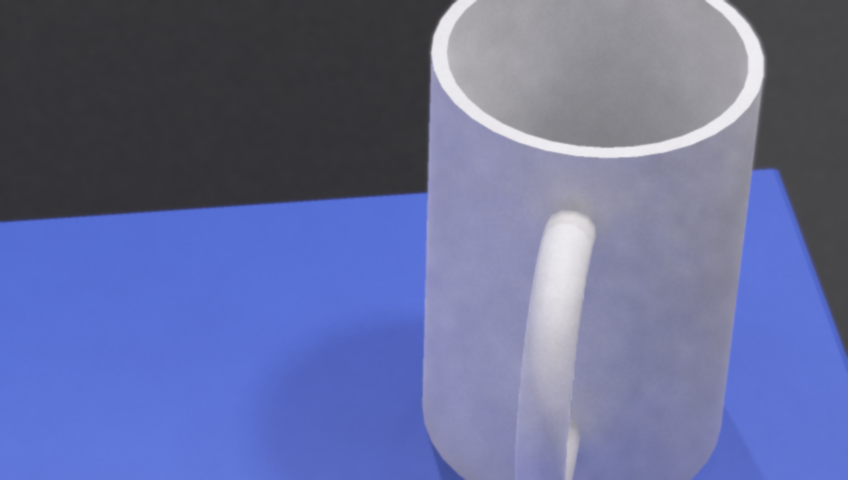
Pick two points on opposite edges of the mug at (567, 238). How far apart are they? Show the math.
Actual size: about 6.5 cm
Endpoints: (427, 235), (742, 243)
Size in the image = sqrt((742 - 427)^2 + (243 - 235)^2) = 315 px
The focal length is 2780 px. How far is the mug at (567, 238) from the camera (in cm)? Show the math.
Distance = focal length * actual size / size in the image = 2780 * 6.5 / 315 = 57.4 cm
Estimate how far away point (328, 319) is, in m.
0.641
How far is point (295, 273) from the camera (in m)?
0.653
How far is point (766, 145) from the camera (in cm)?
188.3
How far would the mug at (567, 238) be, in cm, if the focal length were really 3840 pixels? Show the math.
Distance = focal length * actual size / size in the image = 3840 * 6.5 / 315 = 79.2 cm
